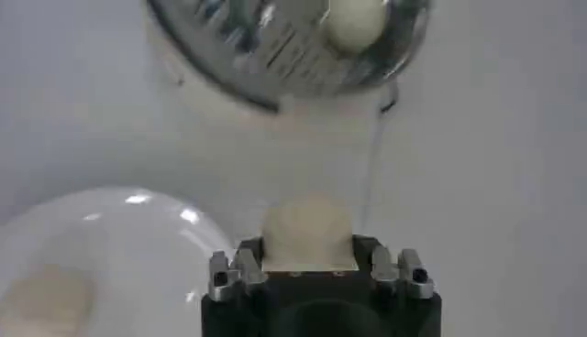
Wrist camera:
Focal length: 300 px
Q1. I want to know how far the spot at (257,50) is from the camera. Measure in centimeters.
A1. ~30.6 cm

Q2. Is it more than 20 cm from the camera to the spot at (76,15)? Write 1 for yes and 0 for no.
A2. 1

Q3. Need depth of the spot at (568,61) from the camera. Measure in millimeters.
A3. ~716 mm

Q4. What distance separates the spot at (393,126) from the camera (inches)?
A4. ~22.7 in

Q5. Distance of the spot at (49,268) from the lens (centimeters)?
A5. ~32.8 cm

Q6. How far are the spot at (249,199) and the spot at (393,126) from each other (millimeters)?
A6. ~315 mm

